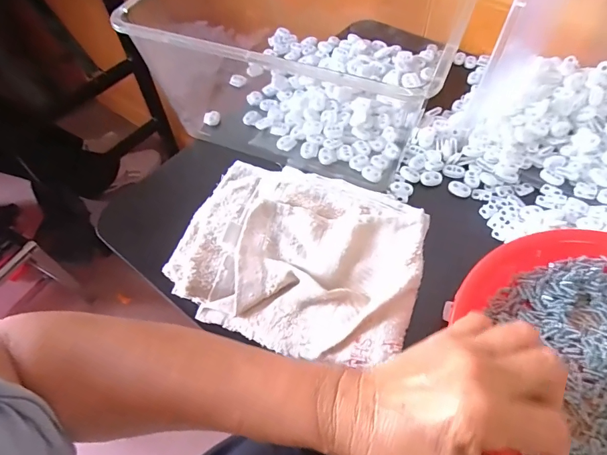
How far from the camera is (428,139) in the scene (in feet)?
1.422

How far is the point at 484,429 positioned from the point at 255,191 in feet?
0.913

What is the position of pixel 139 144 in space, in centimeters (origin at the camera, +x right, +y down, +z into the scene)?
(-51.2, -26.0, 122.4)

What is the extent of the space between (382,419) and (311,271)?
0.473 feet

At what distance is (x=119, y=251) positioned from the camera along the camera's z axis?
38.2 centimetres

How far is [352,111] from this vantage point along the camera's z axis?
0.458 metres

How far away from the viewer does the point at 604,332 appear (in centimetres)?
30.5

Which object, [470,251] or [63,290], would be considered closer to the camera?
[470,251]

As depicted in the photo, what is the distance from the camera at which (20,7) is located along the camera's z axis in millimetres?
985

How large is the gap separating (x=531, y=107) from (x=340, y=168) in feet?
0.715

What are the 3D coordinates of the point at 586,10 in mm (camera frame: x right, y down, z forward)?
(313, -240, 435)

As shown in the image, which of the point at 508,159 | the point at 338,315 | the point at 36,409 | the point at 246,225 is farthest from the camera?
the point at 508,159

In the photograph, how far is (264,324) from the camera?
0.323m

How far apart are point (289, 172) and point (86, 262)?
0.985 meters

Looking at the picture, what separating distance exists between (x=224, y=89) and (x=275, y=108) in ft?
0.273

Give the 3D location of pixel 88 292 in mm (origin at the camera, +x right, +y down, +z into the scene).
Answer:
(-651, 195, 1188)

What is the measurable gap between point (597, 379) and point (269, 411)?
24.1 centimetres

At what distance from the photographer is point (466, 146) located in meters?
0.421

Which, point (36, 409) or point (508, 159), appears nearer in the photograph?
point (36, 409)

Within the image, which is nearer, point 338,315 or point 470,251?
point 338,315

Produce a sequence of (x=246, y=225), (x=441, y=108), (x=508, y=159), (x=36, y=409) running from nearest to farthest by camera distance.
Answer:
(x=36, y=409), (x=246, y=225), (x=508, y=159), (x=441, y=108)

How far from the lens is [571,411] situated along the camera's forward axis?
278 millimetres

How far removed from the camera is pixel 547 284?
326 mm
